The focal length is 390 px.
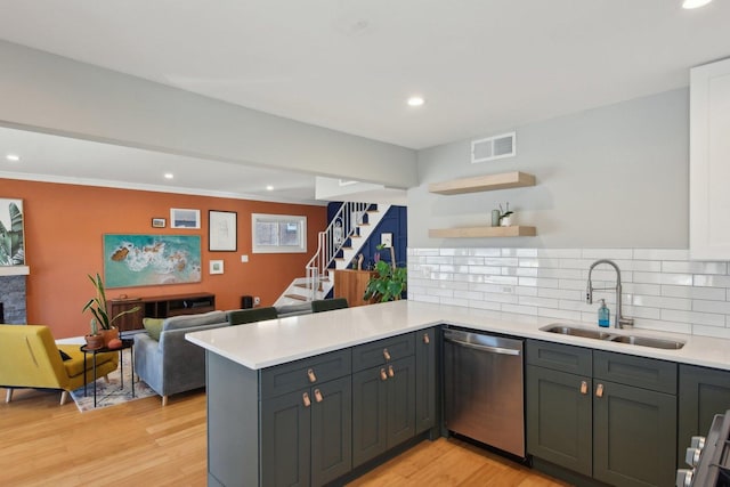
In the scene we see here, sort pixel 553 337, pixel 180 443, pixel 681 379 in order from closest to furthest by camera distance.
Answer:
pixel 681 379 < pixel 553 337 < pixel 180 443

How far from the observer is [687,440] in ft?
6.61

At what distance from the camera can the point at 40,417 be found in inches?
137

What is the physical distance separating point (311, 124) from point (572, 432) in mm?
2812

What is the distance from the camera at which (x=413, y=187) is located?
403 cm

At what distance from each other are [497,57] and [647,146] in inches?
53.8

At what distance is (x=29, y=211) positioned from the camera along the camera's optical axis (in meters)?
5.57

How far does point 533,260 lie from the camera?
123 inches

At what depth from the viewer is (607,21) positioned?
1.71 m

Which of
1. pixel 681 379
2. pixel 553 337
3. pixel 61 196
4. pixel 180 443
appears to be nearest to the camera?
pixel 681 379

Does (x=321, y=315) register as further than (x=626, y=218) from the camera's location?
Yes

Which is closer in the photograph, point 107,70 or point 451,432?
point 107,70

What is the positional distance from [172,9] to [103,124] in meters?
0.85

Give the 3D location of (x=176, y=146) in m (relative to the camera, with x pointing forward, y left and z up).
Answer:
(2.37, 1.15, 0.59)

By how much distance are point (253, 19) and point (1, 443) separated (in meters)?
3.71

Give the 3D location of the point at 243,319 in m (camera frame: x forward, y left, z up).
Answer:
(3.13, 0.98, -0.62)

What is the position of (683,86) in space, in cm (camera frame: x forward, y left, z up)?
(243, -200, 99)

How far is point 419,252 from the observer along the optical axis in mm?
3975

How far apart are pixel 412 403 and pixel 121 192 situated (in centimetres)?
600

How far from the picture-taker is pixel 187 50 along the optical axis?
76.5 inches

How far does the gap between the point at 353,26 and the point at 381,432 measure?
2.40 meters

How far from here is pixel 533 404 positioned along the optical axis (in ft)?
8.45

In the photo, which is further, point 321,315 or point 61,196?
point 61,196
